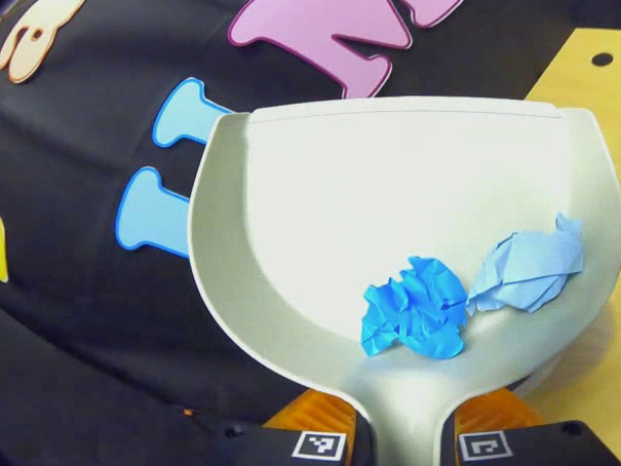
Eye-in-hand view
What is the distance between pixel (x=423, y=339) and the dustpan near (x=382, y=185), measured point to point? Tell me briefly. Estimated: 8.2 cm.
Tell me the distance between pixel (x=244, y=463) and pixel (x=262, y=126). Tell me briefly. It comes to 16.8 cm.
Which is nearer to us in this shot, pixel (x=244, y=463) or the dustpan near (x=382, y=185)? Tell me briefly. Pretty sure it's pixel (x=244, y=463).
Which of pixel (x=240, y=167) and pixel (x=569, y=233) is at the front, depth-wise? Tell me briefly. Pixel (x=569, y=233), I think.
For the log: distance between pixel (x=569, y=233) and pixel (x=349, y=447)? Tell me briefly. I'd say 13.5 cm.
